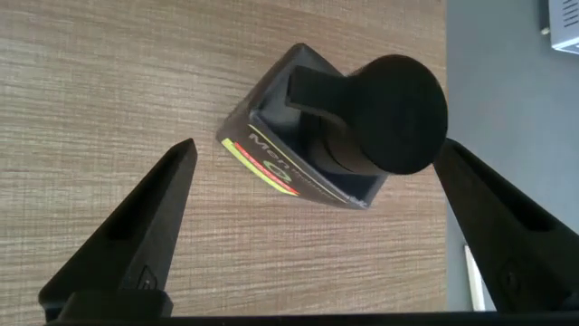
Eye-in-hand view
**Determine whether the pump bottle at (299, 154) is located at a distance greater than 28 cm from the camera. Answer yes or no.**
No

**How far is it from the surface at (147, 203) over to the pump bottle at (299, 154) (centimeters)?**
5.7 cm

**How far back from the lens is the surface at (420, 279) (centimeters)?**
24.2 cm

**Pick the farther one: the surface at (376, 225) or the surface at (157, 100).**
The surface at (376, 225)

